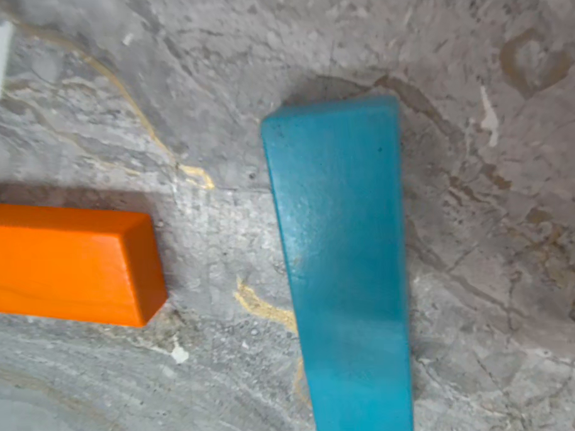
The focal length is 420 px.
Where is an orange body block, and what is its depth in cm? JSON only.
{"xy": [61, 263], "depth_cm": 11.7}
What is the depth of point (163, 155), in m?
0.115
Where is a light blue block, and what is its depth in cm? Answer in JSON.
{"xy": [333, 142], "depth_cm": 9.2}
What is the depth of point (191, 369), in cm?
14.6
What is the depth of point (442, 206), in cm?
10.9
